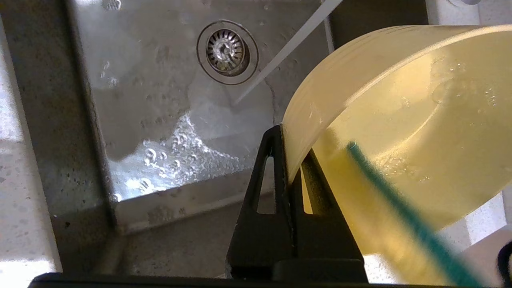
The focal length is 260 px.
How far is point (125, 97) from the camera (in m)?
0.406
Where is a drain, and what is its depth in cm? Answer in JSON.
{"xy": [226, 45], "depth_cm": 47.8}
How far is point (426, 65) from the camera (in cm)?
13.4
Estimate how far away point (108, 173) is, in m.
0.392
